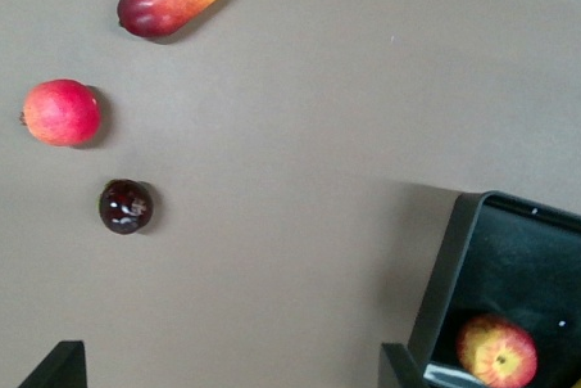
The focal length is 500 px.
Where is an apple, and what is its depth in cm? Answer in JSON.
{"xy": [494, 348], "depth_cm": 49.3}
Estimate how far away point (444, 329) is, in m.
0.562
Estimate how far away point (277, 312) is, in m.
0.584
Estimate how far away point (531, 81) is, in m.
0.535
